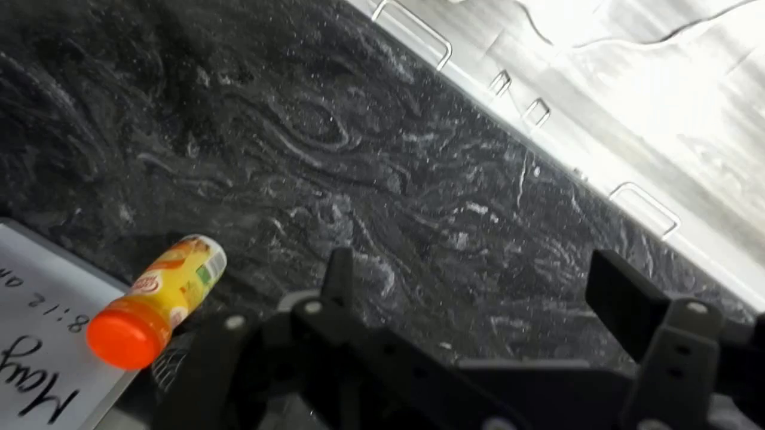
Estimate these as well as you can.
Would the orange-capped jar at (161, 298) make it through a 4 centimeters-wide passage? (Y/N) N
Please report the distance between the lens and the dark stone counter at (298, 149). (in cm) 47.0 centimeters
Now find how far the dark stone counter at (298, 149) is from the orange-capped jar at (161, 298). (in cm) 20.6 centimeters
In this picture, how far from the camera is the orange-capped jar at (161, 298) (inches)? 17.5 inches
